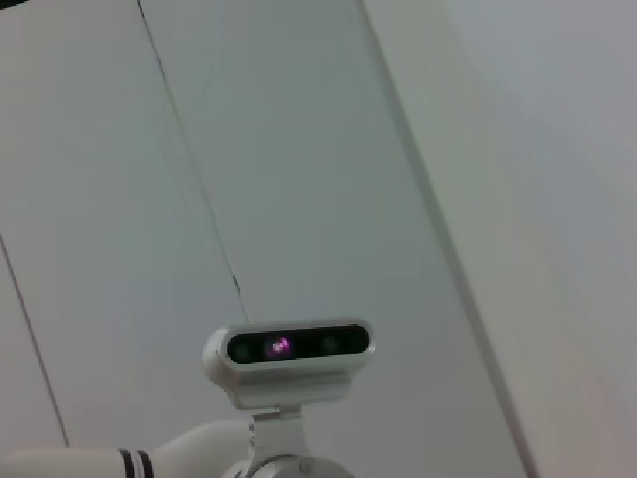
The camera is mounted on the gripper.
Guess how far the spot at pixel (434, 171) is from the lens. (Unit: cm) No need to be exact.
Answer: 136 cm
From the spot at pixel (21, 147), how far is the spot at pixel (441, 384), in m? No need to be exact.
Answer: 0.81 m
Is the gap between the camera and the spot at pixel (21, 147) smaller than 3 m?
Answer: yes
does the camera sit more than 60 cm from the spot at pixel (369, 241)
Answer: yes
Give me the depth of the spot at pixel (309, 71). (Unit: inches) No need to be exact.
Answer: 57 in
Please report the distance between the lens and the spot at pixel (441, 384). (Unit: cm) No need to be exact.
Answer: 144 cm
